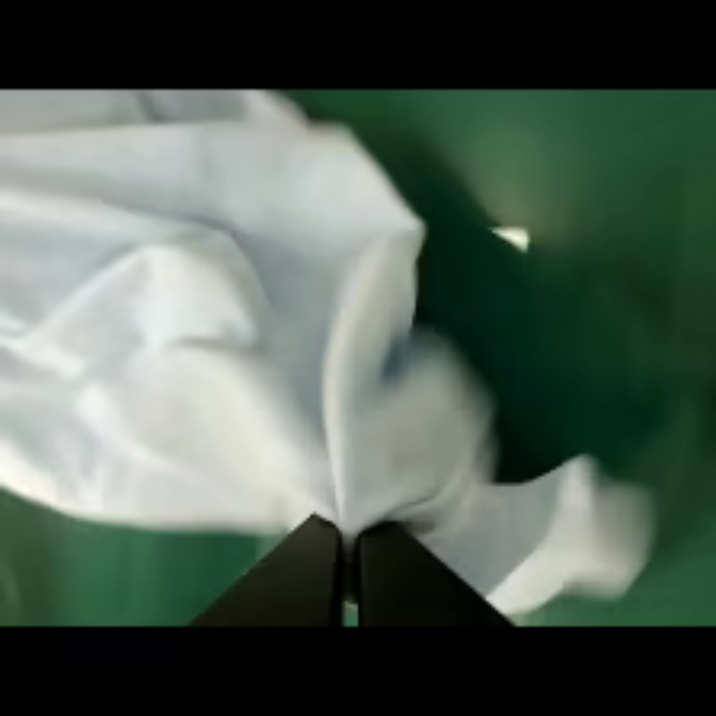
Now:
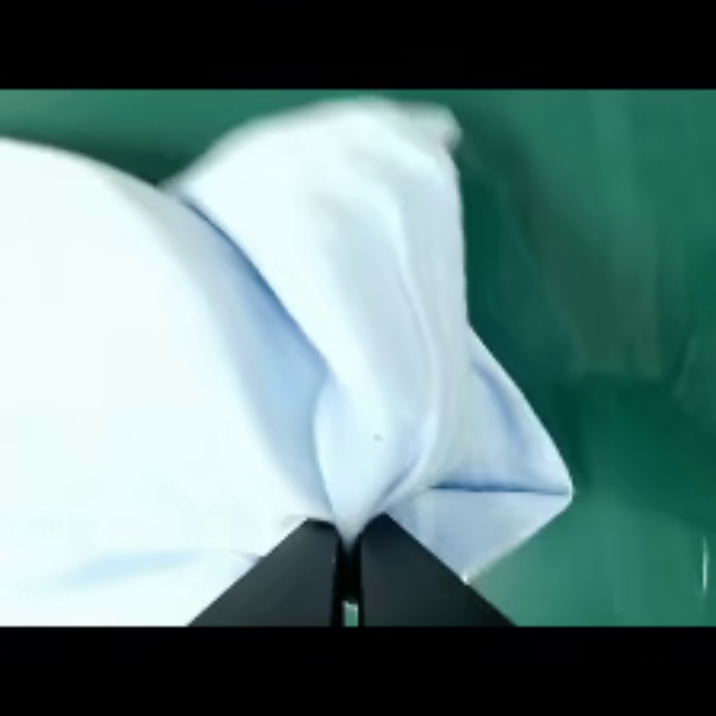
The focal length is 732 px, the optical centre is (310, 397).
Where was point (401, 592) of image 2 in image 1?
on the gripper
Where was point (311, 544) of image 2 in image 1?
on the gripper
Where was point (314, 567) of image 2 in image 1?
on the gripper
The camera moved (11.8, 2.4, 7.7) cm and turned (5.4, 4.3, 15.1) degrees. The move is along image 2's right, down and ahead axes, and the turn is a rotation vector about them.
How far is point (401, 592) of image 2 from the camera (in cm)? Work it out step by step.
In image 1: it moves with the camera, so can't triangulate
Depth by eye ≈ 11.6 cm
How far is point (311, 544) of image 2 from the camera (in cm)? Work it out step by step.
In image 1: it moves with the camera, so can't triangulate
Depth by eye ≈ 13.6 cm
